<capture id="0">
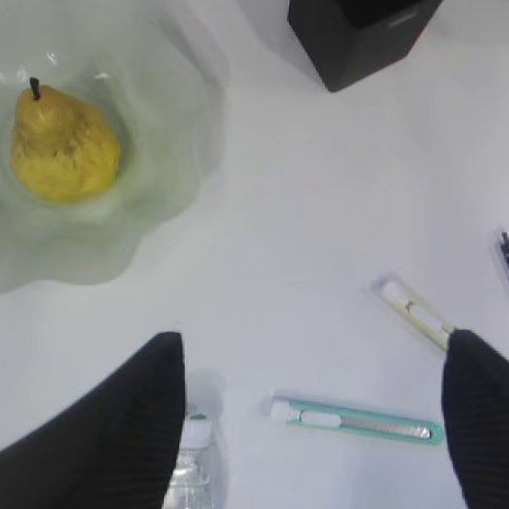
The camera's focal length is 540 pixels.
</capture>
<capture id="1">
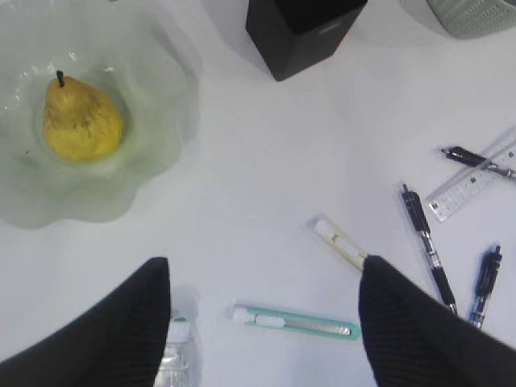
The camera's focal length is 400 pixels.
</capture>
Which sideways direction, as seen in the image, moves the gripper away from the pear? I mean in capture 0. right
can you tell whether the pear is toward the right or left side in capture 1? left
